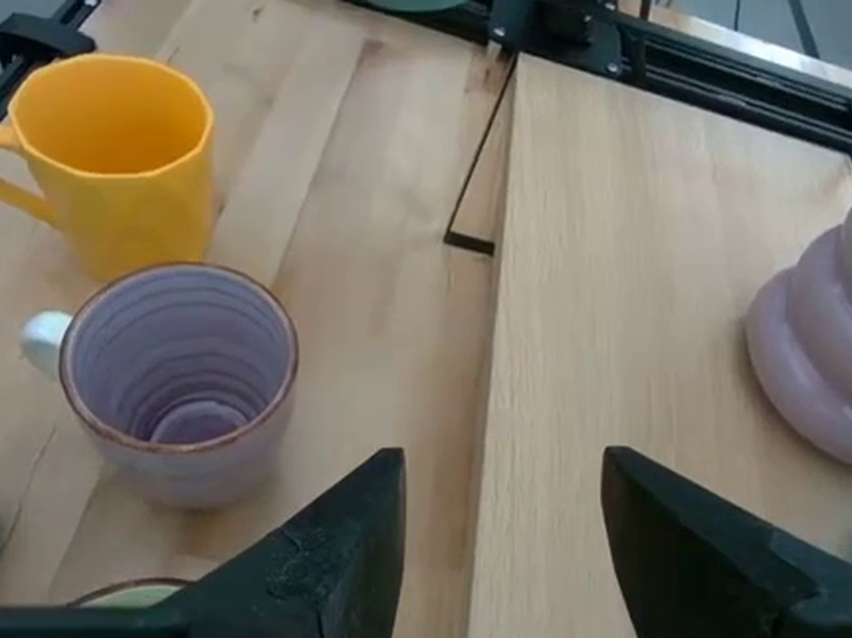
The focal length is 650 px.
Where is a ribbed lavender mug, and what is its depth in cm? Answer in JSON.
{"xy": [171, 357], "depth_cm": 29.5}
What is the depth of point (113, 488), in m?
0.31
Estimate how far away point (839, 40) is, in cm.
281.5
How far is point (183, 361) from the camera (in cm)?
30.1
